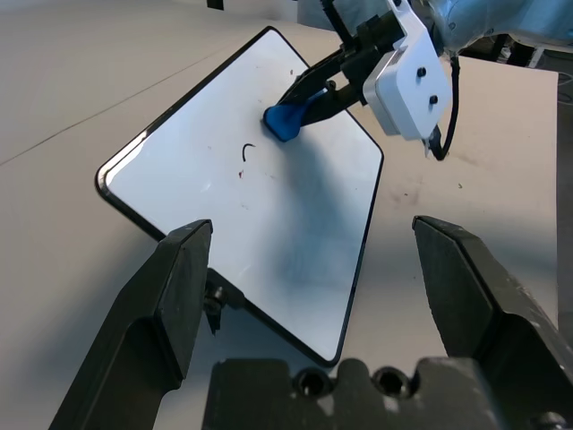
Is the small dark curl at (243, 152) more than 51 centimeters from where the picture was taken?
No.
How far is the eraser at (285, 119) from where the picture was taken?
29.7 centimeters.
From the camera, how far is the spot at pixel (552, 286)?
29.9 centimeters.
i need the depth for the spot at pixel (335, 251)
28.9 centimeters.
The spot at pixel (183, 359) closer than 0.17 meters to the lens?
Yes.
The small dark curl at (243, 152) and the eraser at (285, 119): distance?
5.8 centimeters.
